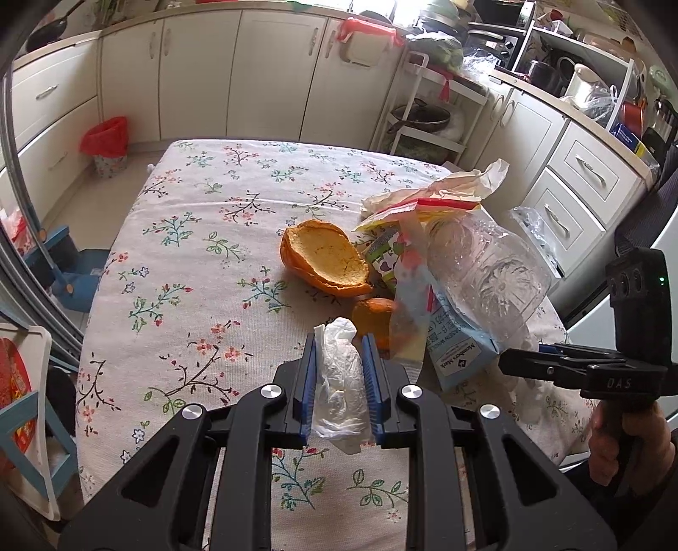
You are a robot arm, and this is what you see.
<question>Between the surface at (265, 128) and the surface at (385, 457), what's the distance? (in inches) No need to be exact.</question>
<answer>51</answer>
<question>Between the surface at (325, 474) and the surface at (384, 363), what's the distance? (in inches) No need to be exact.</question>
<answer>3</answer>
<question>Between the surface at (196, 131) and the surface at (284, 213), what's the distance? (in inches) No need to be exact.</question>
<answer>46</answer>
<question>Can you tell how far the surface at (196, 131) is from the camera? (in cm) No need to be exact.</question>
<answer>99</answer>
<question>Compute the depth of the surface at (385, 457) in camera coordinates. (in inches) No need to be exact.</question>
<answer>5</answer>
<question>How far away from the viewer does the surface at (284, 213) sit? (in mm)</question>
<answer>249</answer>
